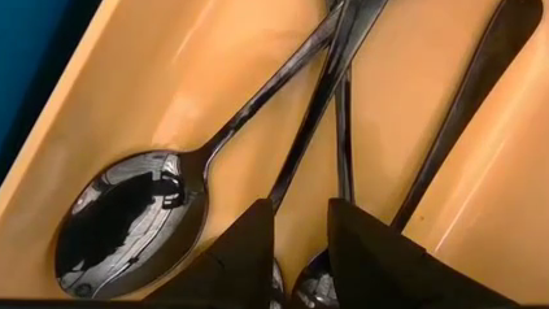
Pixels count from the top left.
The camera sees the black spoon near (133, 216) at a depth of 134 mm.
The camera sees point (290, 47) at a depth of 144 mm.
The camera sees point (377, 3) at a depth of 135 mm.
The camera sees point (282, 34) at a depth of 142 mm.
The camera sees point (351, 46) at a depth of 140 mm.
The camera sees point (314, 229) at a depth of 154 mm.
